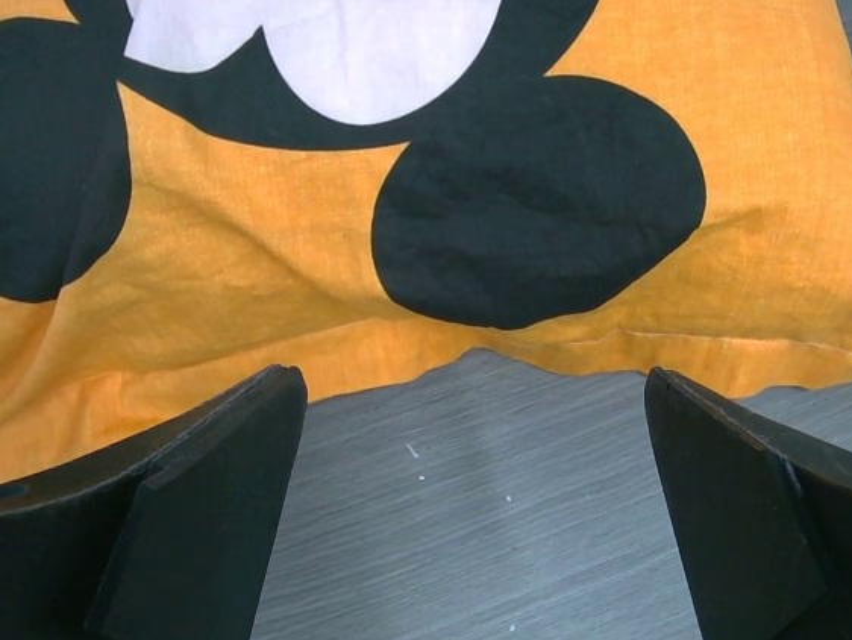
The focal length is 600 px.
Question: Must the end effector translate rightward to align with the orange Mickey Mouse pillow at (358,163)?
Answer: no

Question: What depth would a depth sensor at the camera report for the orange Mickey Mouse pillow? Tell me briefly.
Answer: Around 10.7 in.

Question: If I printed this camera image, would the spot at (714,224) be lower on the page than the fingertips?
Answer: No.

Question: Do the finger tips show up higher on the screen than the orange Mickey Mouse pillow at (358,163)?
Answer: No.

